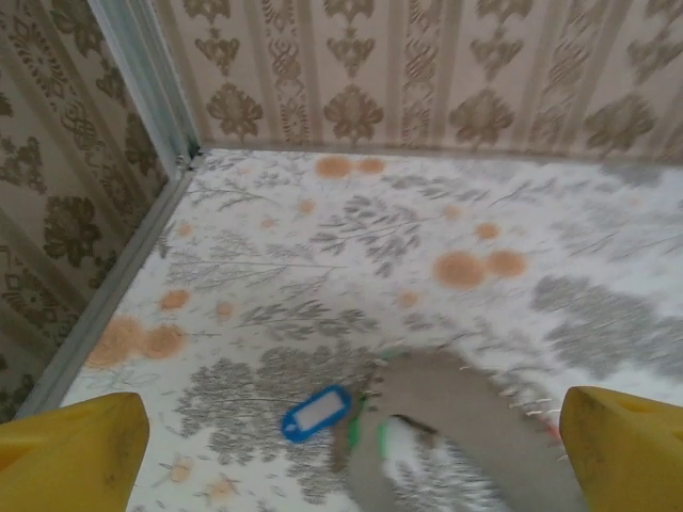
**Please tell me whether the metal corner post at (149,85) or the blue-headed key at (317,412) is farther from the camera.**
metal corner post

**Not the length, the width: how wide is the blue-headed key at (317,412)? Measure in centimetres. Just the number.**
2.2

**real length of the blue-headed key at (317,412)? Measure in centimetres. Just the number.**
5.1

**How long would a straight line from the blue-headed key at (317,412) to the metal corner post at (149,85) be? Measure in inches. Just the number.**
15.4

